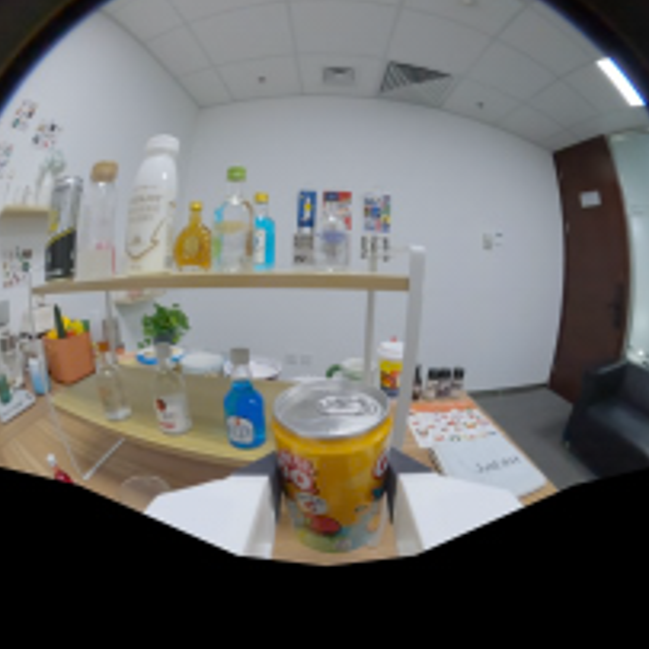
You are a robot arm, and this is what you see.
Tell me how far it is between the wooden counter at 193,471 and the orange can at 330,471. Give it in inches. My estimate is 16.7 inches.
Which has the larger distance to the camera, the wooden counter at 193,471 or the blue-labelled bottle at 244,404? The wooden counter is further away.
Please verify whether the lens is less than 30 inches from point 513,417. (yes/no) no
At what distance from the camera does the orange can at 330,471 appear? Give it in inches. 3.6 inches from the camera.
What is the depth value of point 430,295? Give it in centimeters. Maybe 205.3 centimeters.
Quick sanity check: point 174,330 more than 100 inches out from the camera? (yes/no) no
